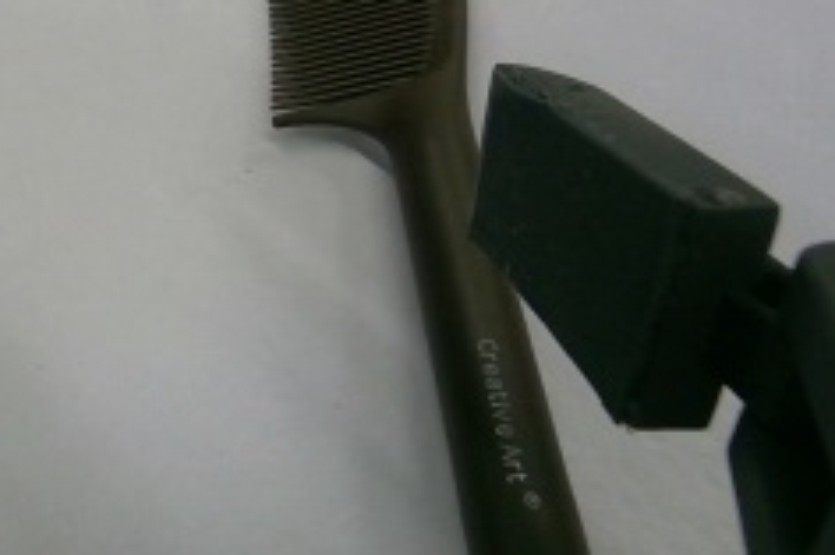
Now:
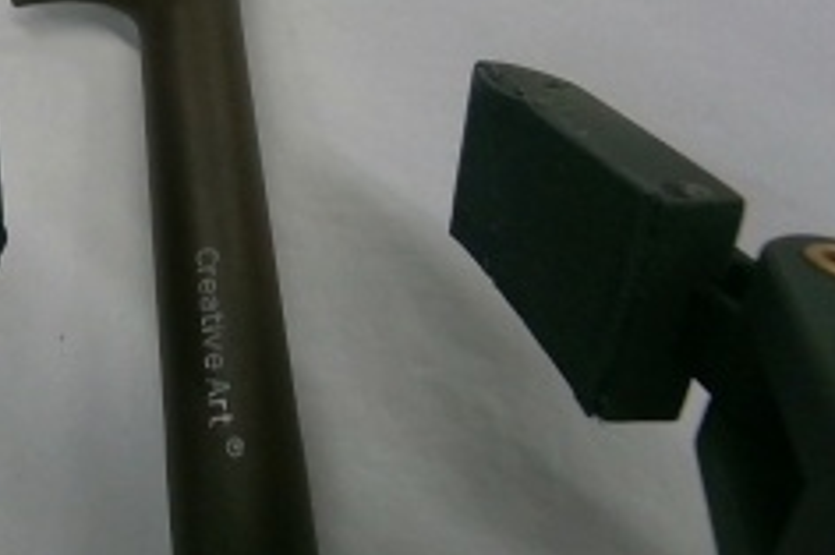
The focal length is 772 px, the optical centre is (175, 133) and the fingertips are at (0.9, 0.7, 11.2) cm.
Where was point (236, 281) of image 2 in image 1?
[509, 365]
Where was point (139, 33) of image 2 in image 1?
[390, 156]
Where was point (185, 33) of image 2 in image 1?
[437, 161]
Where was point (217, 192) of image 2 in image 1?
[486, 294]
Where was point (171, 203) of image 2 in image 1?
[442, 304]
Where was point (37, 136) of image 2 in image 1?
[299, 237]
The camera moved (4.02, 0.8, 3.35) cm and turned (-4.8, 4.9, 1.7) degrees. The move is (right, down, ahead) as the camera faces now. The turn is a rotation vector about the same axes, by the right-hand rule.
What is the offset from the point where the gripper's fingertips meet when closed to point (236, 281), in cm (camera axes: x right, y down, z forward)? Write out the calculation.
Same point in image 1: (509, 365)
Lens distortion: small
Without the rotation = (509, 365) rotated by (4.8, -4.9, -1.7) degrees = (433, 281)
Shift in x = 433 - 236 = 197 px
Pixels from centre = 433 - 175 = 258 px
Depth = (focal length * move right - pixels from centre * move ahead) / shift = (772 * 4.02 - 258 * 3.35) / 197 = (3103.44 - 864.3) / 197 = 2239.14 / 197 = 11.4 cm
Right of the camera = (x - centre x) * depth / focal length = (236 - 175) * 11.4 / 772 = 0.9 cm
Down from the camera = (y - centre y) * depth / focal length = (281 - 133) * 11.4 / 772 = 2.2 cm
From the fingertips = (right, down, depth) - fingertips = (0.9, 2.2, 11.4) - (0.9, 0.7, 11.2) = (0.0, 1.5, 0.2) cm
Would closing now pinch that exact spot? maybe
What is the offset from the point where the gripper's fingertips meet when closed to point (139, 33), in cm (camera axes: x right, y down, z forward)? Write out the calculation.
Same point in image 1: (390, 156)
Lens distortion: small
Without the rotation = (390, 156) rotated by (4.8, -4.9, -1.7) degrees = (320, 86)
Shift in x = 320 - 139 = 181 px
Pixels from centre = 320 - 175 = 145 px
Depth = (focal length * move right - pixels from centre * move ahead) / shift = (772 * 4.02 - 145 * 3.35) / 181 = (3103.44 - 485.75) / 181 = 2617.69 / 181 = 14.5 cm
Right of the camera = (x - centre x) * depth / focal length = (139 - 175) * 14.5 / 772 = -0.7 cm
Down from the camera = (y - centre y) * depth / focal length = (33 - 133) * 14.5 / 772 = -1.9 cm
From the fingertips = (right, down, depth) - fingertips = (-0.7, -1.9, 14.5) - (0.9, 0.7, 11.2) = (-1.6, -2.6, 3.3) cm
Would closing now pinch that exact spot? no
